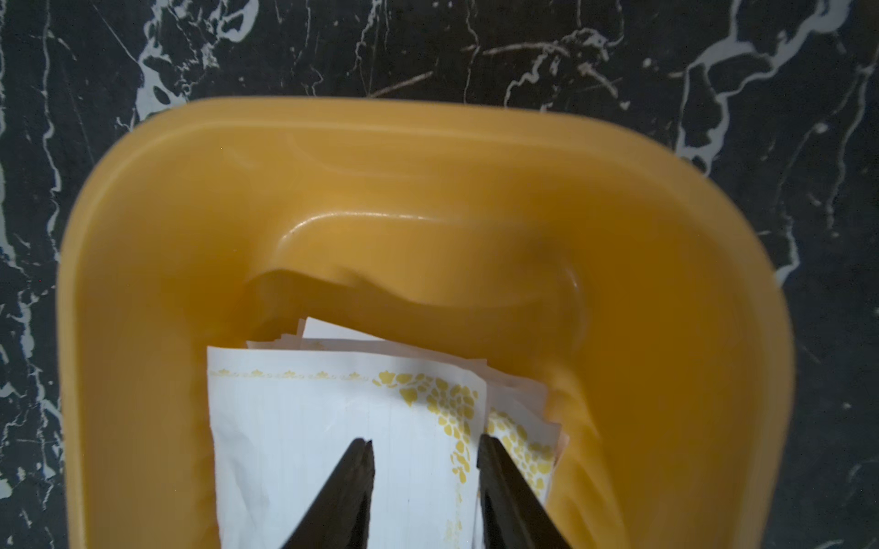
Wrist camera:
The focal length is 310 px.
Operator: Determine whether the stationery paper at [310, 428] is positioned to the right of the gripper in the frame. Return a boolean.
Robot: false
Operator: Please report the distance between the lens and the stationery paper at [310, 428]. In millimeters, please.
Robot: 111 millimeters or so.
